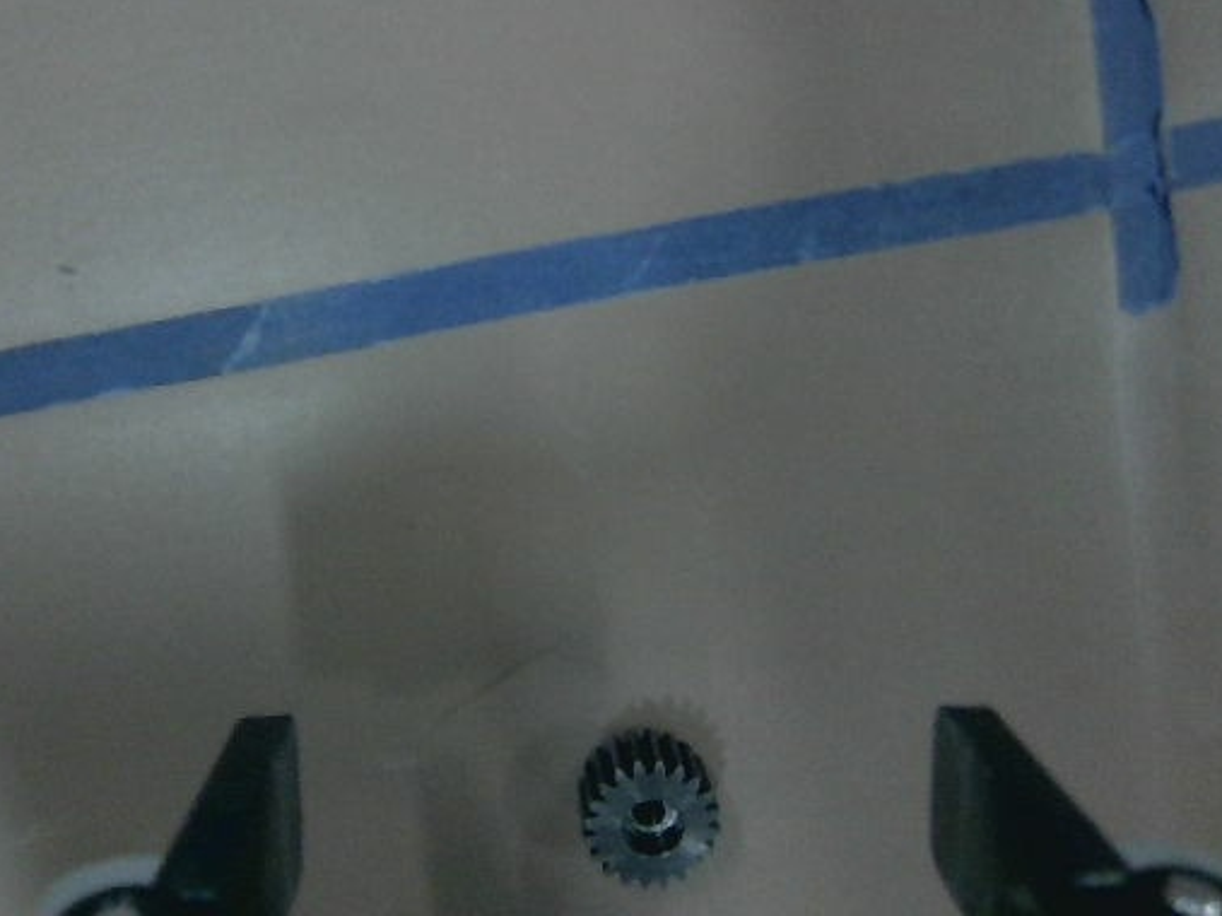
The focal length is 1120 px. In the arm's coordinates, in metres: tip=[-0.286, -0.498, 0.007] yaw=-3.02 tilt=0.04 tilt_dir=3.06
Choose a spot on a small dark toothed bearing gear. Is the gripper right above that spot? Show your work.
Small dark toothed bearing gear: at (647, 811)
Where the gripper would land: (595, 678)
Gap right in the picture ≈ 0.008 m
Gap up in the picture ≈ -0.021 m
Picture right, in the arm's axes = (cos(yaw), sin(yaw)) = (cos(-3.02), sin(-3.02)) = (-0.993, -0.121)
Picture up, in the arm's axes = (-sin(yaw), cos(yaw)) = (0.121, -0.993)
Move = gap right * picture right + gap up * picture up = 0.008 * (-0.993, -0.121) + (-0.021) * (0.121, -0.993) = (-0.010, 0.020) m
New position = tip + move = (-0.286, -0.498) + (-0.010, 0.020) = (-0.296, -0.478) m
Length of the move = sqrt((-0.010)^2 + 0.020^2) = 0.022 m
Lined up (within 0.02 m)? 0.022 >= 0.02, so no
